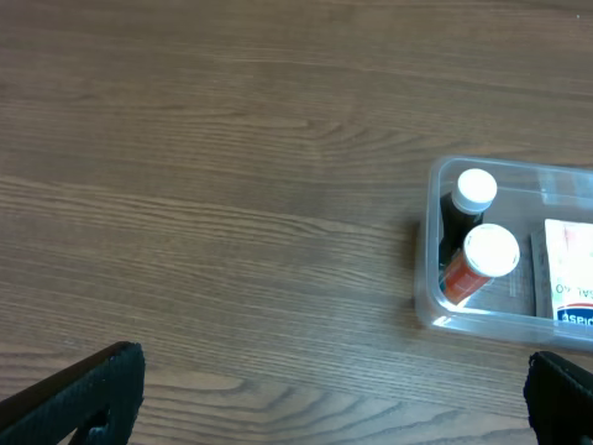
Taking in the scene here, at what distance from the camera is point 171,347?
0.36 meters

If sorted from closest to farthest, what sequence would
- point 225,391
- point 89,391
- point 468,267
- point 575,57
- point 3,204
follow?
point 89,391 < point 468,267 < point 225,391 < point 3,204 < point 575,57

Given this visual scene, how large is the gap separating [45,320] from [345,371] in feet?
0.90

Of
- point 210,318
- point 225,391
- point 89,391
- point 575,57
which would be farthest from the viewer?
point 575,57

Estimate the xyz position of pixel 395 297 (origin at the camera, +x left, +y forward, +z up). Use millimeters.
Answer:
(-94, 371, -70)

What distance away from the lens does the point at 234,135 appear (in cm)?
46.2

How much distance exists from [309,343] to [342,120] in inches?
9.93

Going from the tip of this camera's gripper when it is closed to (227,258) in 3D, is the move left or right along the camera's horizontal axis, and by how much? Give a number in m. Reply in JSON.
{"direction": "left", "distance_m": 0.074}

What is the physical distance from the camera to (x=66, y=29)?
552 millimetres

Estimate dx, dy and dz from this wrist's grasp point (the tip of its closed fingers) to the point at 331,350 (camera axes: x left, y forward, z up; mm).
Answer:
(-23, 260, -79)

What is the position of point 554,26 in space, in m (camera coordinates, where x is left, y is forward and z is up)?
(-0.353, 0.516, 0.270)

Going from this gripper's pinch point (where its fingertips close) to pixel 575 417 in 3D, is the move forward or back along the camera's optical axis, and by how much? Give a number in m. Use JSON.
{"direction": "back", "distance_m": 0.022}

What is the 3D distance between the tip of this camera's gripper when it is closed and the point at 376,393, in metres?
0.27

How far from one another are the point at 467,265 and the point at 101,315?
321mm

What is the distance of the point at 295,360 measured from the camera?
0.35m

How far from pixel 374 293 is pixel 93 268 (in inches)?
10.64

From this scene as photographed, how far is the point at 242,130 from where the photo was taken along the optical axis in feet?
1.52

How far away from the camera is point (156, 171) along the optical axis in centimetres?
44.6

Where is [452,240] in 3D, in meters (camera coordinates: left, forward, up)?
(-0.129, 0.321, -0.015)

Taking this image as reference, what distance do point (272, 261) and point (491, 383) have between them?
0.741 feet

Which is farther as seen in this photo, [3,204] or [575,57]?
[575,57]

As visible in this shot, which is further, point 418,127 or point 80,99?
point 80,99

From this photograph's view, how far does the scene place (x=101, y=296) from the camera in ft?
1.28

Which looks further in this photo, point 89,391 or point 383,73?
point 383,73

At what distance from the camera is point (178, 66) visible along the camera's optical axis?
0.51 m

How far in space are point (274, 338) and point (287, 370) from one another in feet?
0.10

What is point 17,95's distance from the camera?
0.50 m
